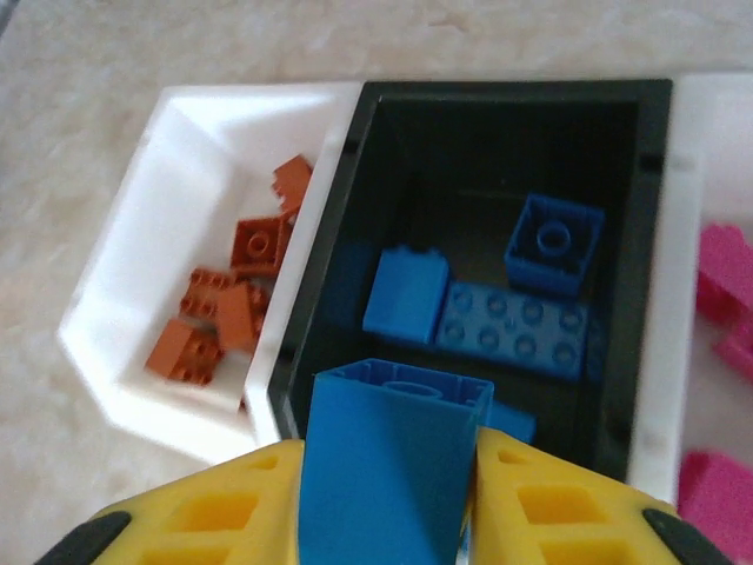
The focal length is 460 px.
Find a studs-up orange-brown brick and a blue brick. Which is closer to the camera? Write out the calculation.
Studs-up orange-brown brick: at (186, 353), depth ≈ 24.9 cm
Blue brick: at (506, 326), depth ≈ 20.6 cm
Comparison: 20.6 < 24.9
Answer: blue brick
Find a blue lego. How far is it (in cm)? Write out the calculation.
Pixel: (555, 236)
Opposite edges: (537, 289), (566, 201)
Size in the image = sqrt((566 - 537)^2 + (289 - 201)^2) = 93 px
Real size ≈ 3.8 cm
Distance from the camera = focal length * real size / size in the image = 460 * 3.8 / 93 = 18.8 cm
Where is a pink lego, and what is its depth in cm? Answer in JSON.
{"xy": [714, 497], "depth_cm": 15.5}
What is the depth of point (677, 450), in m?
0.126
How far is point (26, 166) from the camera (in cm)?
40.8
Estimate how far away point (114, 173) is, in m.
0.364
